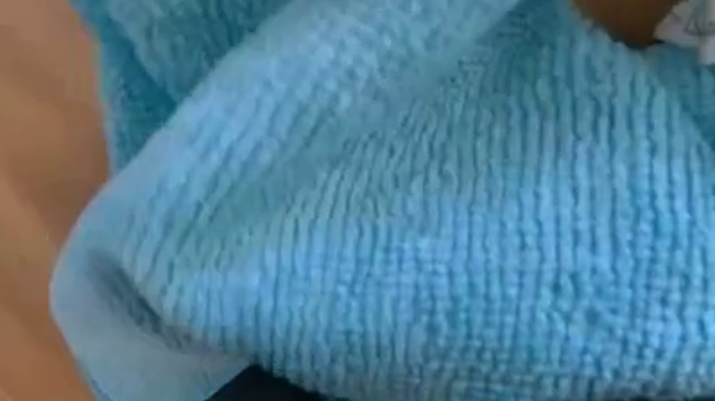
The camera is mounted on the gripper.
Operator: In this image, is the light blue towel located at [481, 210] less than 9 cm from the tips of the fingers? True or false?
Robot: True.
